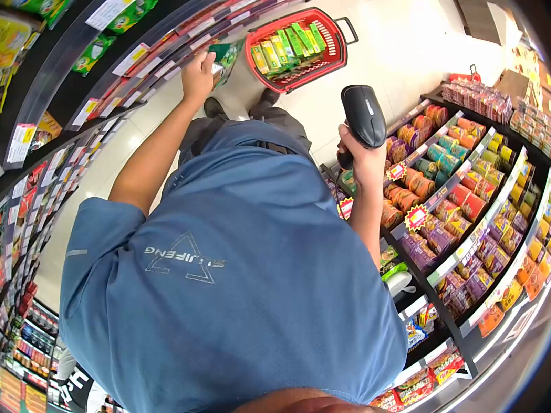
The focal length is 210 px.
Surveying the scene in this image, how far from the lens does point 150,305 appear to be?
12.5cm

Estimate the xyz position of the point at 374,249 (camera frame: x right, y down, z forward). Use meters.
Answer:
(0.203, 0.086, 0.390)

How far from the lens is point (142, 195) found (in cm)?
29.5

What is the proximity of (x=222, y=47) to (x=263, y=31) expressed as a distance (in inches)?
21.10

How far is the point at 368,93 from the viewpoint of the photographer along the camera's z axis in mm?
273

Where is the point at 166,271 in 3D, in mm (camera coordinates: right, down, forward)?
(-88, 55, 152)

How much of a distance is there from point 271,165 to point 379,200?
203 mm

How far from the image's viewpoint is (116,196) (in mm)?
279

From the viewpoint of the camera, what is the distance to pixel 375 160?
0.308 m

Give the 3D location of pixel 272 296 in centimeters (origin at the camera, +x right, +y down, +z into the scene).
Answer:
(-0.1, 7.5, 16.5)

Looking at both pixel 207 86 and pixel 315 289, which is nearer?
pixel 315 289

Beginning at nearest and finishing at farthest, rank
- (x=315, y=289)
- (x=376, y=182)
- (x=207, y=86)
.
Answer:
1. (x=315, y=289)
2. (x=376, y=182)
3. (x=207, y=86)

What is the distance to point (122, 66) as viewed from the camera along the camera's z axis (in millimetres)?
314

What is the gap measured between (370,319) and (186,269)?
186 millimetres

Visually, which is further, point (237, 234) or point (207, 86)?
point (207, 86)

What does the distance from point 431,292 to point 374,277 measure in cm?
67.6

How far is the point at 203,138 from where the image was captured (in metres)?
0.363

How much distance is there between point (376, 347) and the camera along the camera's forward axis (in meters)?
0.165

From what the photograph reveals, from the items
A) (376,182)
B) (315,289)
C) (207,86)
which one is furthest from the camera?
(207,86)

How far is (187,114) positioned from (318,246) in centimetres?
33.9

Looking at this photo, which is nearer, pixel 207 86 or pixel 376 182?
pixel 376 182

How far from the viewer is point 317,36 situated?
2.460ft

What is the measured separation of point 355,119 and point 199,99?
0.979 feet
